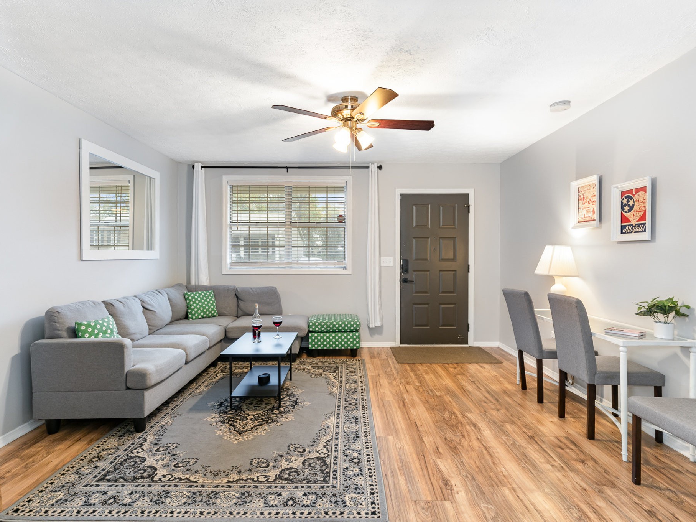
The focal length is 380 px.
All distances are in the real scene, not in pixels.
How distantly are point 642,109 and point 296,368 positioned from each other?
381cm

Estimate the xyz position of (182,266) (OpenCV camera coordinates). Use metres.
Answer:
(-2.28, 0.07, 5.27)

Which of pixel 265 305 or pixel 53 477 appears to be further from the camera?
pixel 265 305

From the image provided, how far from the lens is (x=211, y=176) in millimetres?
5273

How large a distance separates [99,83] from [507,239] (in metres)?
4.61

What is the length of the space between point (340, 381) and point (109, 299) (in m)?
2.36

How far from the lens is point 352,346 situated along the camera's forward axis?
4.72 m

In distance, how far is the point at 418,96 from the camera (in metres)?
3.03

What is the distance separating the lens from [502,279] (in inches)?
204

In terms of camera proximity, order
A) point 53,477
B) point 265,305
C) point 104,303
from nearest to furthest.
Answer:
point 53,477 < point 104,303 < point 265,305

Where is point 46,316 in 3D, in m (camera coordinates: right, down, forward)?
(-2.13, 0.39, 2.69)

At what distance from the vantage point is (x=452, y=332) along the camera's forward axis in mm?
5279

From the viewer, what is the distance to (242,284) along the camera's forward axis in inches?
207

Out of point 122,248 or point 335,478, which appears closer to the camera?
point 335,478

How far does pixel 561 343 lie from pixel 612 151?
159 centimetres

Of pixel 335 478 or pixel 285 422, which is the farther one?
pixel 285 422

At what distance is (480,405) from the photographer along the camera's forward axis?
10.6 feet

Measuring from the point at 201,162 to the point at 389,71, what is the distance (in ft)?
11.2

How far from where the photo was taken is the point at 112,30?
7.04 ft

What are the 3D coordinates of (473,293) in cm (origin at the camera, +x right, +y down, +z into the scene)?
(171, 45, 526)

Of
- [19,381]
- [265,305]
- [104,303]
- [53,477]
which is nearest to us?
[53,477]

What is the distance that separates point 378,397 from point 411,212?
8.86 ft

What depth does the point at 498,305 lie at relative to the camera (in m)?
5.28
